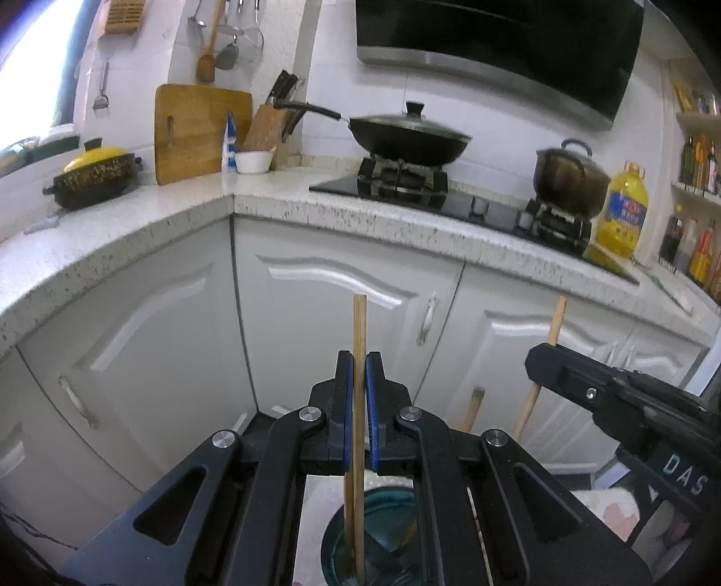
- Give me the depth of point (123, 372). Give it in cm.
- 30.7 cm
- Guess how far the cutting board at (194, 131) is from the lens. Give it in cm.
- 57.4 cm
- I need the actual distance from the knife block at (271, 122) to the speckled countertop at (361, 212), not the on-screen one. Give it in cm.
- 55.2 cm
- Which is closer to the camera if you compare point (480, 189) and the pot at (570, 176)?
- The pot at (570, 176)
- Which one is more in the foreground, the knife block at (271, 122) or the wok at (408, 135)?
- The wok
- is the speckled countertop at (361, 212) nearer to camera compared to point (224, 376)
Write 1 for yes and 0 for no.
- 1
